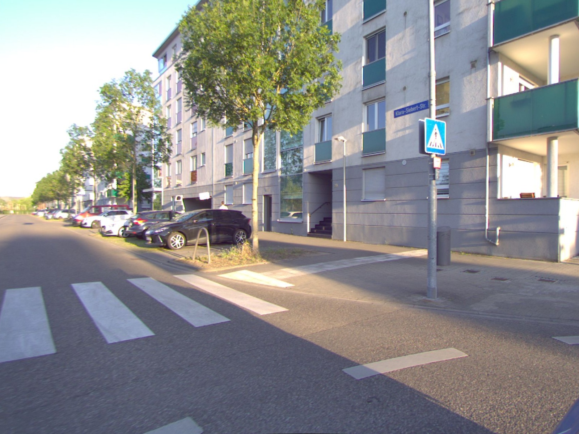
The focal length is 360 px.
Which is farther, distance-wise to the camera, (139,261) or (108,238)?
(108,238)

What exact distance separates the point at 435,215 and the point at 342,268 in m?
5.68

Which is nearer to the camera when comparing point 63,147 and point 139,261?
point 139,261

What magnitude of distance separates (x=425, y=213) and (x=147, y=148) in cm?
1825

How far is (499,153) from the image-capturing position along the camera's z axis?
36.0 ft

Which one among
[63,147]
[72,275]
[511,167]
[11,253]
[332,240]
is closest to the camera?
[72,275]

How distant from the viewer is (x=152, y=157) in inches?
909

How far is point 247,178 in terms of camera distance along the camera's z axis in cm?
2376

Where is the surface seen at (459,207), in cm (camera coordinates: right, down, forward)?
(585, -30, 1204)

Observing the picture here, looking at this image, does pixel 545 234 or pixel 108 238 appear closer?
pixel 545 234

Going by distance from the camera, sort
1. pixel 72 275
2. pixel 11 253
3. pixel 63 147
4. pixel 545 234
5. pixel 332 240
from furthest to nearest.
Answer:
1. pixel 63 147
2. pixel 332 240
3. pixel 11 253
4. pixel 545 234
5. pixel 72 275

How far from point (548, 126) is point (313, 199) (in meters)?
11.1

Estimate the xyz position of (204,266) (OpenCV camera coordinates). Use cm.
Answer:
(-222, 125, 957)

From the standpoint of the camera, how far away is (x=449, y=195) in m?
12.3

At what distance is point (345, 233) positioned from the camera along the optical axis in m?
16.1

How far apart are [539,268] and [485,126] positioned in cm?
482

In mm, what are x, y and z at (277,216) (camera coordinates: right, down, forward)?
(-664, -7, 21014)

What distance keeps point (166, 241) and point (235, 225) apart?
111 inches

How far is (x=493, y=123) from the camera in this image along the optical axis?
34.7ft

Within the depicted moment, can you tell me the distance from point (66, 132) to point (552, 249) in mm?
38652

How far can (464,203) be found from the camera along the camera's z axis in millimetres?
11891

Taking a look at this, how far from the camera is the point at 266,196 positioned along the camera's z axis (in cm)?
2232

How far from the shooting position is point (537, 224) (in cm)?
1012
